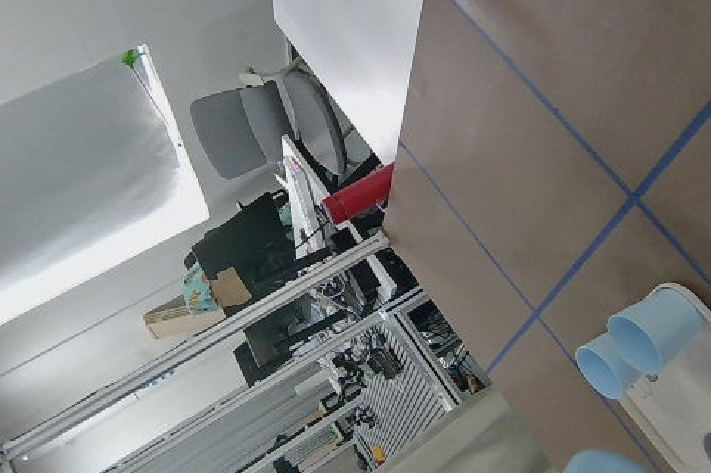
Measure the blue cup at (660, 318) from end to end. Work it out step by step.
Real size ≈ 9.6 cm
Endpoints: (623, 357), (683, 296)
Apparent size = √((683 − 623)² + (357 − 296)²) = 86 px
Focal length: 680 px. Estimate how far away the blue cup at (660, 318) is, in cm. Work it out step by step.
Distance = focal length × real size ÷ apparent size = 680 × 9.6 ÷ 86 = 75.9 cm
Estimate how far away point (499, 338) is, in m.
1.310
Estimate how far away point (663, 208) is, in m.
0.732
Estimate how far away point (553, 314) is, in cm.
107.0
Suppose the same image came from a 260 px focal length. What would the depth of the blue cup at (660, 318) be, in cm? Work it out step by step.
Distance = focal length × real size ÷ apparent size = 260 × 9.6 ÷ 86 = 29.0 cm
